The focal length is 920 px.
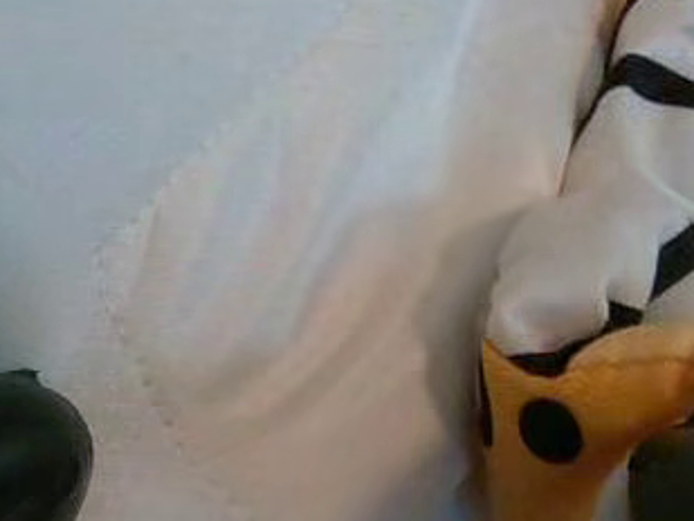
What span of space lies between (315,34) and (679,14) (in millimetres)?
79

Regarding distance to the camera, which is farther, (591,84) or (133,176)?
(591,84)

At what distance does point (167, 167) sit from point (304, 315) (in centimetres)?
2.9

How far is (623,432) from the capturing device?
11.6cm

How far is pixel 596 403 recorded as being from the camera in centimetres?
11.5

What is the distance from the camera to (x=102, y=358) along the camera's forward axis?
0.106 meters

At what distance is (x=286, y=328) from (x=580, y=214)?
52 millimetres

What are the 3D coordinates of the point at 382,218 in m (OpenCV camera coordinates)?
(0.005, -0.006, 0.135)

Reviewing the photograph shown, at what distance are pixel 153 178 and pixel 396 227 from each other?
42 mm

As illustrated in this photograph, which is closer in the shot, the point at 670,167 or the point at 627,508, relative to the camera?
the point at 627,508

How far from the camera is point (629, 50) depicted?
0.166m

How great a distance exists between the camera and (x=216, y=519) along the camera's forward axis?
11.8 centimetres

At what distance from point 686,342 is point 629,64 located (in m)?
0.068

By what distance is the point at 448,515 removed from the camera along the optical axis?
0.144 meters

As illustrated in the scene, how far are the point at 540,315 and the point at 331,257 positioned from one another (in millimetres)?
30

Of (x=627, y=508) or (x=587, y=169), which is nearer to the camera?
(x=627, y=508)

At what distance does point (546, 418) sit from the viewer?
4.60 inches

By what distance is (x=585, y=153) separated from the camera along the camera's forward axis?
16.1 centimetres

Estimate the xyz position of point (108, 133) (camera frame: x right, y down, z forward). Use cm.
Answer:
(-2.7, -1.4, 10.5)

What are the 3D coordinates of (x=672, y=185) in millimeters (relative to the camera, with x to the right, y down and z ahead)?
(52, -12, 153)

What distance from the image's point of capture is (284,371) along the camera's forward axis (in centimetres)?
12.4
